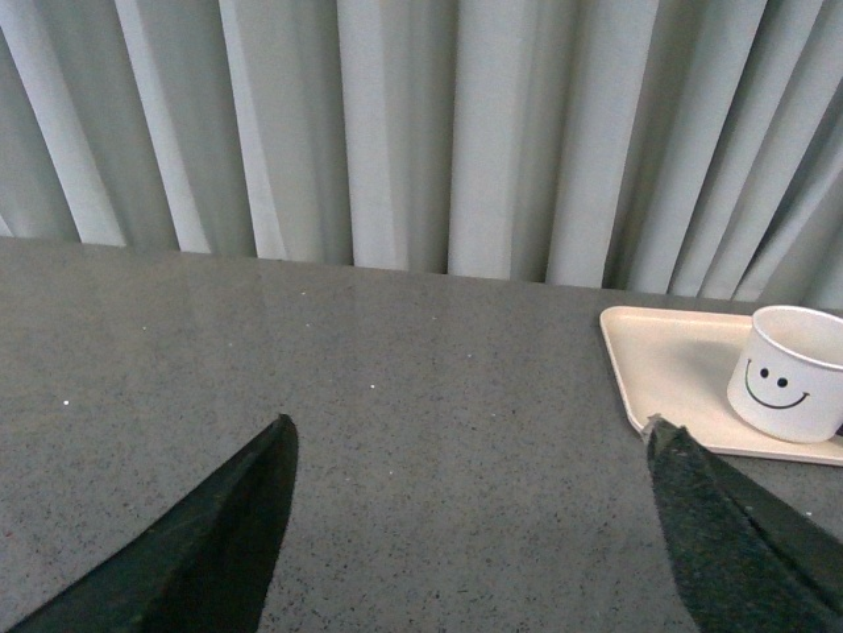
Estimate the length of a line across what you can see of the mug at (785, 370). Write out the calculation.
Real span ~ 11.6 cm
Endpoints: (785, 306), (785, 439)
Span in pixels = 439 - 306 = 133 px
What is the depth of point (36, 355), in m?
0.526
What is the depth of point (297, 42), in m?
0.568
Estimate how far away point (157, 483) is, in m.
0.387
